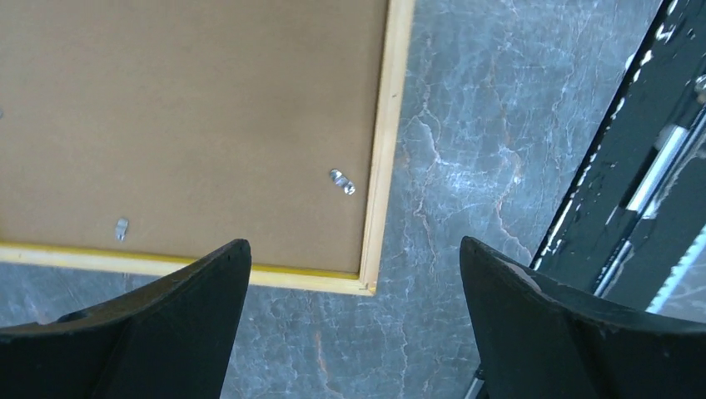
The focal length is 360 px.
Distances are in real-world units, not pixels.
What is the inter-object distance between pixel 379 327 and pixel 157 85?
0.275m

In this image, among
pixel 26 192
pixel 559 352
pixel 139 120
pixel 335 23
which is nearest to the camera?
pixel 559 352

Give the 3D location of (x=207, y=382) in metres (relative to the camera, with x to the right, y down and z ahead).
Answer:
(-0.044, 0.054, 0.105)

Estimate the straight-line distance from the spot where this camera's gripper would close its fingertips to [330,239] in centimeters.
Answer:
15.1

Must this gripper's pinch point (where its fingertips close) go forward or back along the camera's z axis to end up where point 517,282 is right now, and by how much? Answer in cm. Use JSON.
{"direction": "back", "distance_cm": 5.4}

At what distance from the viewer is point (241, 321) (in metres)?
0.343

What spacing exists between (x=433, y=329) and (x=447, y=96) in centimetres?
21.5

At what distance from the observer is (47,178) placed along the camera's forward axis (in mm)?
283

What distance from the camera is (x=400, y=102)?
0.246 meters

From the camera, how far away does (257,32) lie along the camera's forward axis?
240 mm

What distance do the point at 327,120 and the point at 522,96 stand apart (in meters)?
0.143

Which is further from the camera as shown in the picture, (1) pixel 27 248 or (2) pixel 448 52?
(1) pixel 27 248

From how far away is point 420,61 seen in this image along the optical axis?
0.831 ft

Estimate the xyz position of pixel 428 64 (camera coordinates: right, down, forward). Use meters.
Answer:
(0.049, -0.097, 0.254)

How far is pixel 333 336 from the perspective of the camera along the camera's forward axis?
34.8cm

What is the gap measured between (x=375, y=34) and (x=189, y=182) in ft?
0.589

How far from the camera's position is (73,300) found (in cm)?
33.8

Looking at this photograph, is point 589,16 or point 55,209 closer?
point 589,16

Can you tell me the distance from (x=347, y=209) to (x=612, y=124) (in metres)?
0.210

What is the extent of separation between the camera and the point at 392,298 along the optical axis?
33.0cm

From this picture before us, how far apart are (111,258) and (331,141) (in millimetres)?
215

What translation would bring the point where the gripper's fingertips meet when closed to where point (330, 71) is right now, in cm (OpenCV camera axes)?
(-1.8, -10.8, 9.9)

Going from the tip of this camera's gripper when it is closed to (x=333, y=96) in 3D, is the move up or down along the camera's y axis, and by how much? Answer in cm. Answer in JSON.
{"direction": "up", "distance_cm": 9.2}

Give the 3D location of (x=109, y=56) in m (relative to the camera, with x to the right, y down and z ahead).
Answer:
(-0.173, -0.100, 0.247)

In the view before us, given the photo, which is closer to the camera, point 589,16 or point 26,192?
point 589,16

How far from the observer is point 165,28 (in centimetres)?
24.0

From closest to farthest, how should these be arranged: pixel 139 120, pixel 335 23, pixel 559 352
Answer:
pixel 559 352, pixel 335 23, pixel 139 120
